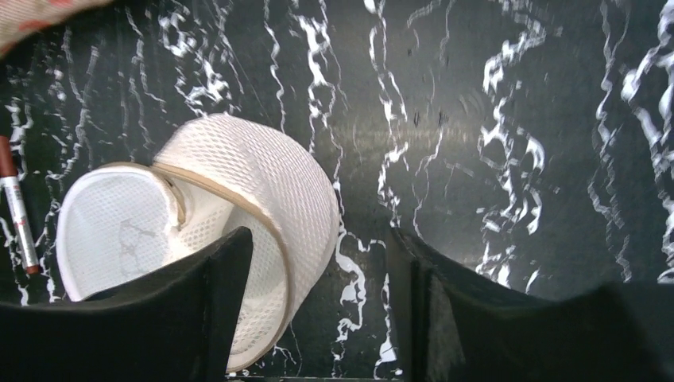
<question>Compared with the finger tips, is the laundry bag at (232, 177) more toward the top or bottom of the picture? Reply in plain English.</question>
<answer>The laundry bag at (232, 177) is closer to the top edge than the finger tips.</answer>
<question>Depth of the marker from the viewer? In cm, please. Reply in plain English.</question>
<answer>The camera is 34.2 cm from the marker.</answer>
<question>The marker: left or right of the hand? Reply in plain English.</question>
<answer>Left, as far as I can tell.</answer>
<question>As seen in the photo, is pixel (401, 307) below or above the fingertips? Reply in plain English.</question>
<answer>Pixel (401, 307) appears below the fingertips in the photo.</answer>
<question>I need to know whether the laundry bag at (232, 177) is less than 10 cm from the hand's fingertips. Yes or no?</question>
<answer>Yes.</answer>
